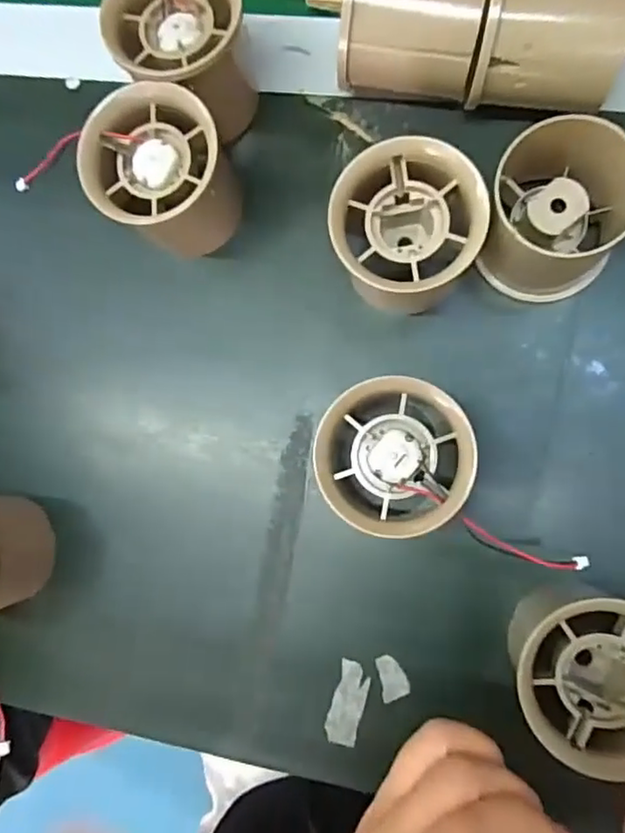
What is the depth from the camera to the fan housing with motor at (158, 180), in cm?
26.1
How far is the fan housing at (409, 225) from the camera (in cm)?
24.0
